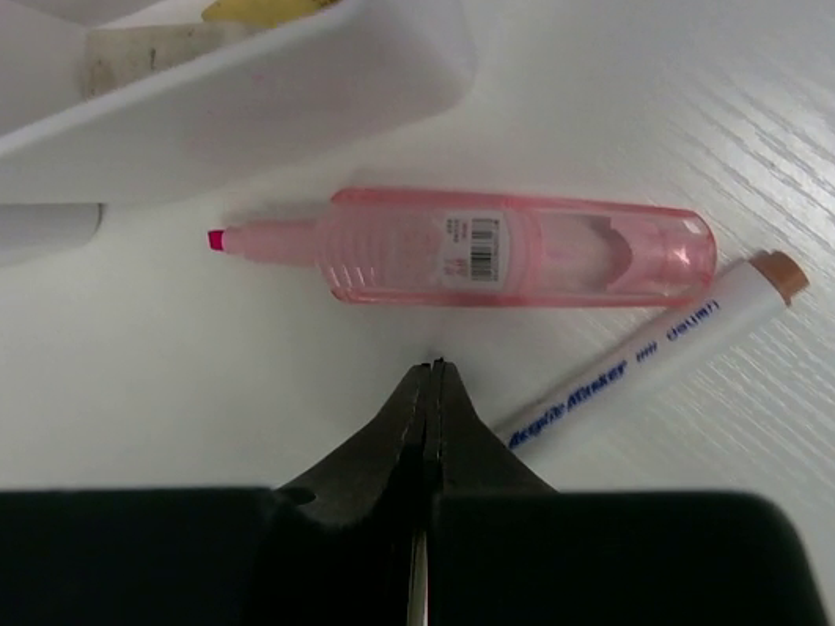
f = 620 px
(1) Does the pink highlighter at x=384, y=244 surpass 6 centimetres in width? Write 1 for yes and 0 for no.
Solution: 0
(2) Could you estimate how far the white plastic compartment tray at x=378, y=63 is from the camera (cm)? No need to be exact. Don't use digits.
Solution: Ten centimetres.
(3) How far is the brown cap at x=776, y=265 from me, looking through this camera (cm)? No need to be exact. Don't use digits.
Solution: Thirteen centimetres.
